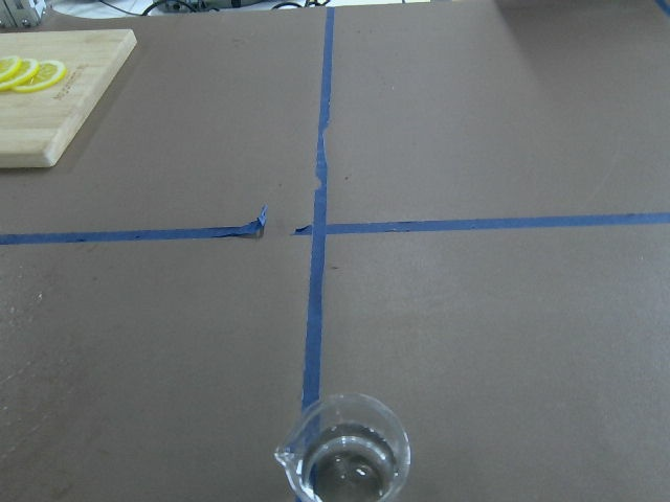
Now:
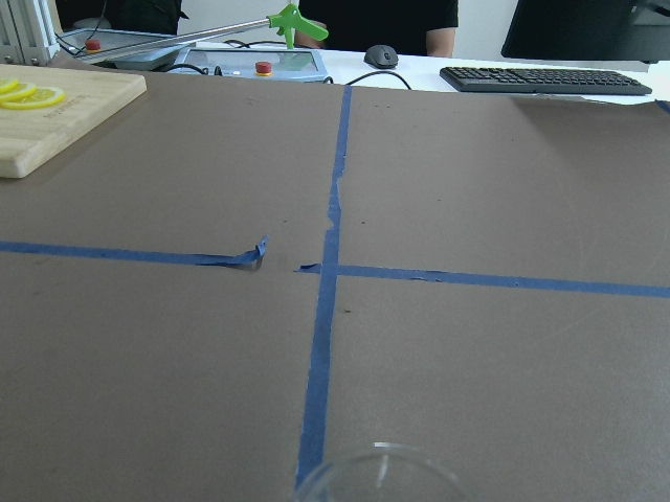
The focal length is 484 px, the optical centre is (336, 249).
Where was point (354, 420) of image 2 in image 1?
[341, 357]
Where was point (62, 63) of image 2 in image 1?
[52, 20]
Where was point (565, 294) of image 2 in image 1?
[513, 232]
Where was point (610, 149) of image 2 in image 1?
[585, 58]
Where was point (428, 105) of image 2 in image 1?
[410, 22]
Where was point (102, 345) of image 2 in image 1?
[154, 317]
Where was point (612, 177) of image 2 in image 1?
[580, 95]
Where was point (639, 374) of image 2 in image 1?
[560, 300]
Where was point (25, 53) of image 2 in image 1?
[15, 16]
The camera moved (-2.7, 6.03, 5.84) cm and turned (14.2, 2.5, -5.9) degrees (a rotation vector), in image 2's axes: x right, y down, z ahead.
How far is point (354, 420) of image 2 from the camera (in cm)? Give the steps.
Same point in image 1: (341, 357)
Lens distortion: small
Without the rotation = (341, 357) rotated by (-14.2, -2.5, 5.9) degrees = (301, 492)
Disparity in y = 492 - 420 = 72 px
Pixels from centre = 492 - 249 = 243 px
Depth = (focal length * move down - pixels from centre * move ahead) / disparity = (484 * 6.03 - 243 * 5.84) / 72 = (2918.52 - 1419.12) / 72 = 1499.4 / 72 = 20.8 cm
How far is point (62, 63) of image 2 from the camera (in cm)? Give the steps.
Same point in image 1: (52, 20)
Lens distortion: small
Without the rotation = (52, 20) rotated by (-14.2, -2.5, 5.9) degrees = (67, 124)
Disparity in y = 124 - 63 = 61 px
Pixels from centre = 124 - 249 = -125 px
Depth = (focal length * move down - pixels from centre * move ahead) / disparity = (484 * 6.03 - (-125) * 5.84) / 61 = (2918.52 - (-730)) / 61 = 3648.52 / 61 = 59.8 cm
